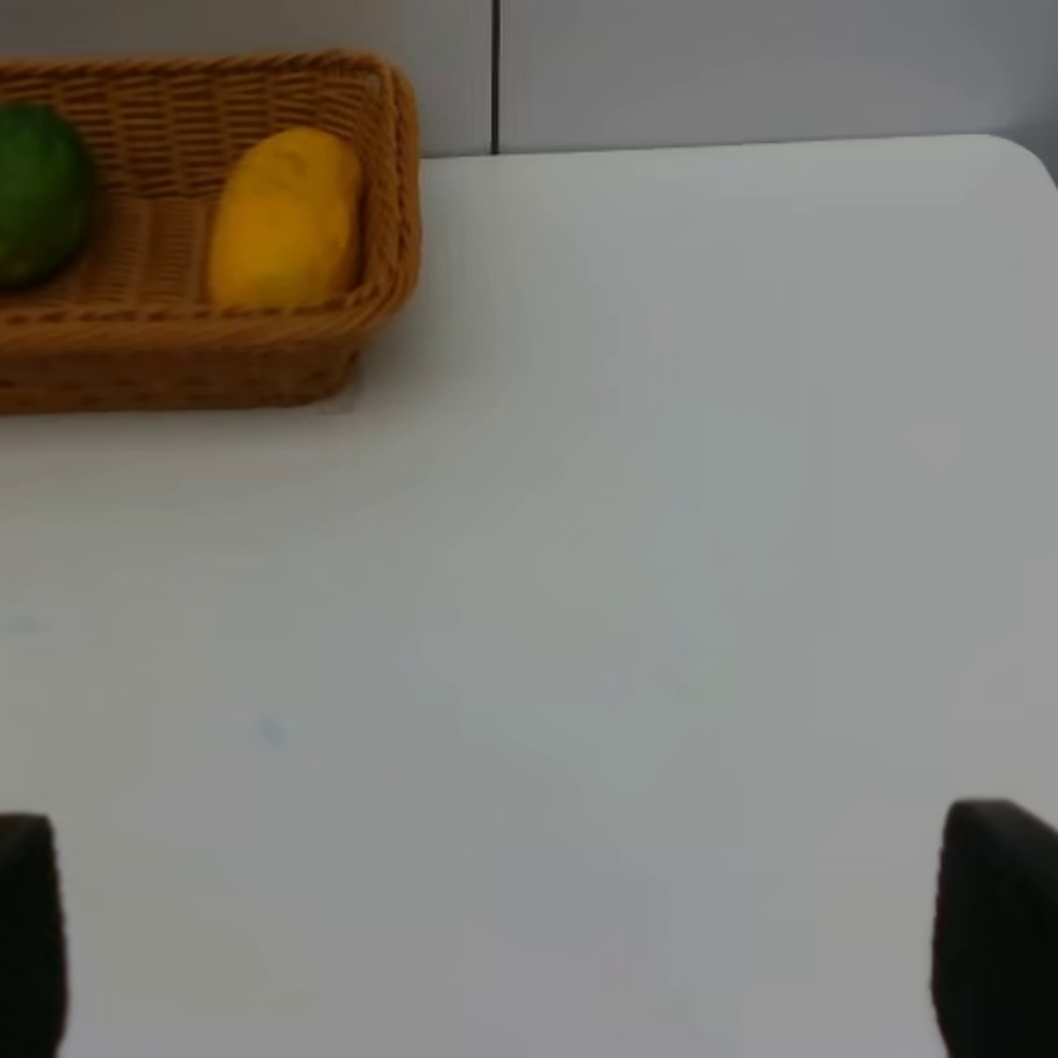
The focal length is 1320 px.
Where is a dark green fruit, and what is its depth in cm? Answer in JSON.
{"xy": [12, 186], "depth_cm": 54.6}
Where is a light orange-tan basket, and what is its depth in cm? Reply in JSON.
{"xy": [124, 331], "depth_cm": 47.2}
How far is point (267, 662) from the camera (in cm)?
44.8
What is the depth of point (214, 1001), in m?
0.368
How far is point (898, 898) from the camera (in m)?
0.385
